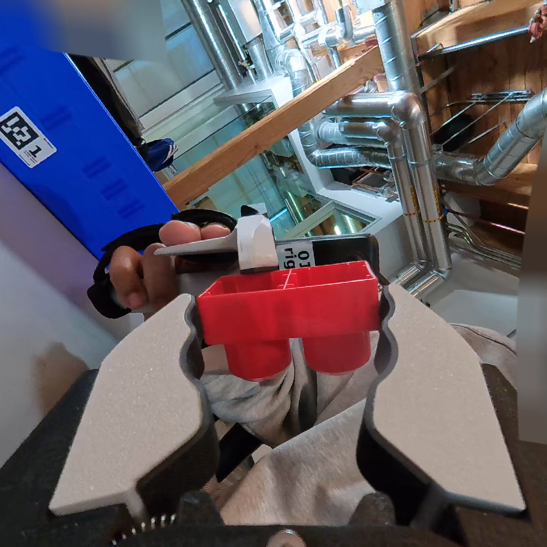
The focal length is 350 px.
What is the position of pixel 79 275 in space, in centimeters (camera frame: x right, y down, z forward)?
(-17.0, 0.6, 32.0)

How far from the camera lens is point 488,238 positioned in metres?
3.28

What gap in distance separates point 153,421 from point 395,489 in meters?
0.05

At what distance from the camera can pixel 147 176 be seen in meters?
0.37

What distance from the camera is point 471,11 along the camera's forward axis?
8.637ft

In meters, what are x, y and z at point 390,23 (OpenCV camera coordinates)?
(0.805, -1.639, 2.532)

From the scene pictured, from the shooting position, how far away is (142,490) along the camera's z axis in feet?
0.19

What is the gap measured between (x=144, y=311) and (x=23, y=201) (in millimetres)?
185

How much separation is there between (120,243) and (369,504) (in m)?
0.24

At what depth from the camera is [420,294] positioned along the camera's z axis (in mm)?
3176

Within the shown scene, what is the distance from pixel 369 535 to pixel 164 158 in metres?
2.17

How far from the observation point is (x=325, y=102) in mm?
3021

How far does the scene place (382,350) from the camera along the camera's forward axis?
0.10m

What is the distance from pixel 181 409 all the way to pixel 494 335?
43.4cm

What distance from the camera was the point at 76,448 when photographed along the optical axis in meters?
0.07

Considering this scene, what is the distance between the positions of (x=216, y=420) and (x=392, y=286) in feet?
1.30

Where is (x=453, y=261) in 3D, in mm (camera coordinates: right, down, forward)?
(1866, -86, 3513)

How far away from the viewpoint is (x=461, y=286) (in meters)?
3.23
